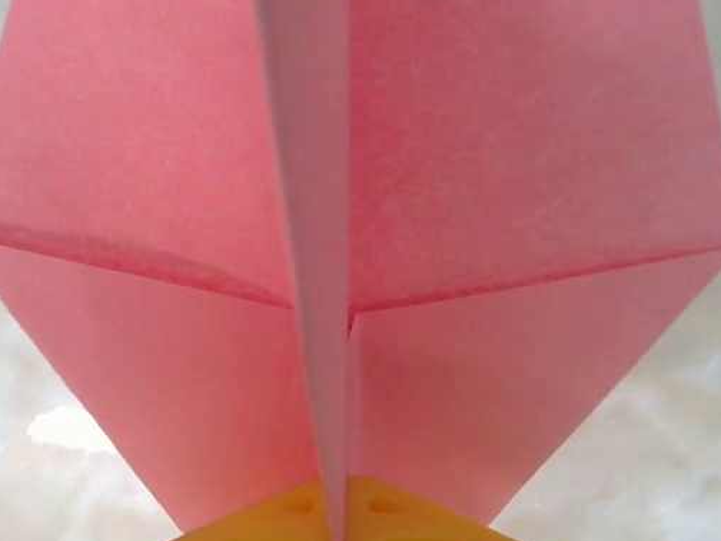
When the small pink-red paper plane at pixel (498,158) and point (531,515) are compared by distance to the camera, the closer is the small pink-red paper plane at pixel (498,158).
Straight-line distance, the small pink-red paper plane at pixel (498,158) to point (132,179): 6.9cm.
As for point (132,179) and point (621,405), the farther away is point (621,405).
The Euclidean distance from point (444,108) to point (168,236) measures 5.7cm.
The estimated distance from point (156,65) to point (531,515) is 13.2cm.
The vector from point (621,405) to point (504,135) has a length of 7.2cm.
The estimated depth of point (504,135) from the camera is 10.5cm.
